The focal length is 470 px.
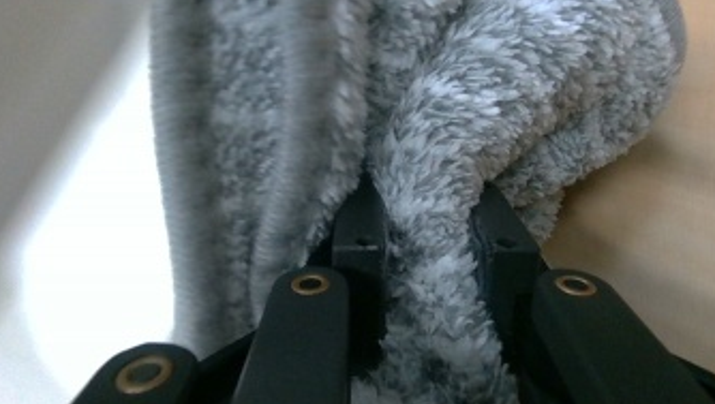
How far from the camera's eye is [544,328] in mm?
66

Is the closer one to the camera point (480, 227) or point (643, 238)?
point (480, 227)

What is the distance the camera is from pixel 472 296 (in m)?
0.080

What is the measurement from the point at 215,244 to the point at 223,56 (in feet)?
0.117

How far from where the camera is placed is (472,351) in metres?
0.077

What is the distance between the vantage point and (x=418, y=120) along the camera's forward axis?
0.287ft

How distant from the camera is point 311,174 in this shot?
87 mm

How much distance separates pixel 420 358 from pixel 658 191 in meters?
0.104

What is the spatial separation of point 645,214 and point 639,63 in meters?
0.062

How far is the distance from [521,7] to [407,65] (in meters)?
0.024

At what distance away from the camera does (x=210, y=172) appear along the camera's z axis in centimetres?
8.8

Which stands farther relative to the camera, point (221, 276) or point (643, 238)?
point (643, 238)

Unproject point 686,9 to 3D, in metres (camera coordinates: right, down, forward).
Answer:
(0.120, -0.071, 0.164)

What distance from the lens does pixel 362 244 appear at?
79 millimetres

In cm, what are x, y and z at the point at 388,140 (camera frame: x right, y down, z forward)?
(0.6, -1.2, 9.1)

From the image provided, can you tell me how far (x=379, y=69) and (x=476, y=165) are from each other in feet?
0.087

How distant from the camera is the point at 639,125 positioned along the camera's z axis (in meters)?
0.102

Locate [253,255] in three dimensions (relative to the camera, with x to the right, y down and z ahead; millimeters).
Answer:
(-20, 11, 93)

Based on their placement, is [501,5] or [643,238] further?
[643,238]

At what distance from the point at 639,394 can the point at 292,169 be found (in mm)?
62

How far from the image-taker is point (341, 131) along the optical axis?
86 mm
